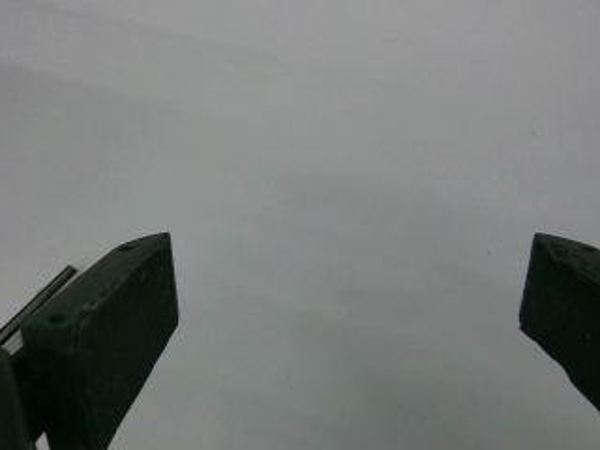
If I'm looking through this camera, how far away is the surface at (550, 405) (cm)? approx. 13 cm
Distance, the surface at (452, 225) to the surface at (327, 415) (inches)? approx. 4 in
